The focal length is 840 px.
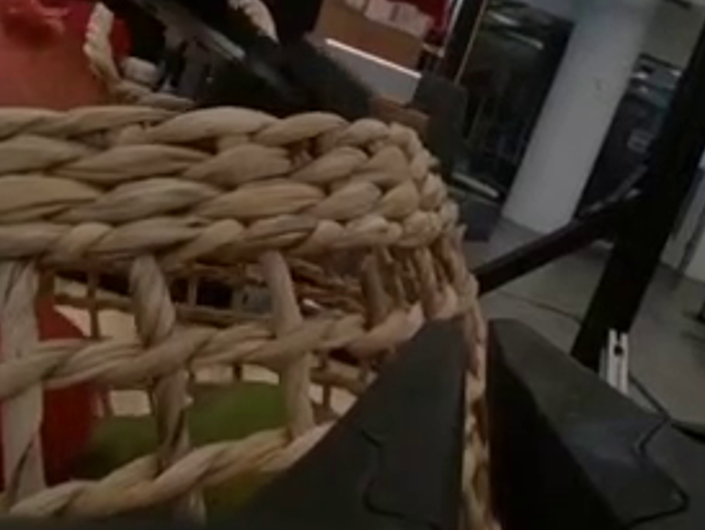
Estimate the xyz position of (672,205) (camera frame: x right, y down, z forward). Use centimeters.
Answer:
(30.5, -5.6, 77.4)

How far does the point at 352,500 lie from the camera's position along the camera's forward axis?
0.205 feet

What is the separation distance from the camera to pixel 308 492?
6.4 cm

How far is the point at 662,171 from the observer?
765 millimetres

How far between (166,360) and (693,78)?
0.70 meters

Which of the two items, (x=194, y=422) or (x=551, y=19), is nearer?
(x=194, y=422)

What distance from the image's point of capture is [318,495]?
64 mm

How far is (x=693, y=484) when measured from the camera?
0.209 ft

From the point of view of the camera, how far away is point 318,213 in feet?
0.61

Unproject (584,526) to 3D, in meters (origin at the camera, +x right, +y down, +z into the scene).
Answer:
(0.019, 0.022, 0.070)

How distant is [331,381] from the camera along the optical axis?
0.19 meters

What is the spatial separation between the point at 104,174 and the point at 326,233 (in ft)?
0.16

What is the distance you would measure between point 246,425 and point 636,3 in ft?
17.53

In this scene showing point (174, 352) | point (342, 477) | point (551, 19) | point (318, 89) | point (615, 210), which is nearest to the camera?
point (342, 477)

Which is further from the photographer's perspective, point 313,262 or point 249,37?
point 249,37

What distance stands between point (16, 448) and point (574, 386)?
10.5cm

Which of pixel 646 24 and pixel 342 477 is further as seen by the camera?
pixel 646 24

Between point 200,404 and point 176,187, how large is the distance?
4.4cm

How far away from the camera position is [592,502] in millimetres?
67

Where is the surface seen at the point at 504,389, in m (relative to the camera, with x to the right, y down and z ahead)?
(0.017, 0.014, 0.093)

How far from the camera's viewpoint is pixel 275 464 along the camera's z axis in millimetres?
175

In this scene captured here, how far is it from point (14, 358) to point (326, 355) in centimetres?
6.4

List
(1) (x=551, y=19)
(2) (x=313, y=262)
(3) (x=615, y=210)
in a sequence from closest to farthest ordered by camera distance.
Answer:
(2) (x=313, y=262) → (3) (x=615, y=210) → (1) (x=551, y=19)
